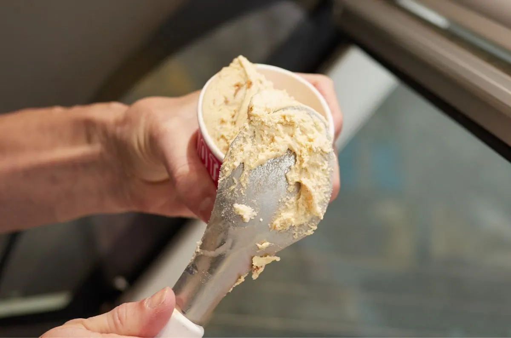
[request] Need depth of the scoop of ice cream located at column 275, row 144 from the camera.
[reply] 29.1 cm
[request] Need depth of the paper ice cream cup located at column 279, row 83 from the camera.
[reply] 36.9 cm
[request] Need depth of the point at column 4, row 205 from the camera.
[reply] 48.0 cm
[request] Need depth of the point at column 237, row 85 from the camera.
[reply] 35.1 cm
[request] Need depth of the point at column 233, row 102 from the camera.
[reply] 34.8 cm
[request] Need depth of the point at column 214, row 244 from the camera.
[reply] 30.1 cm
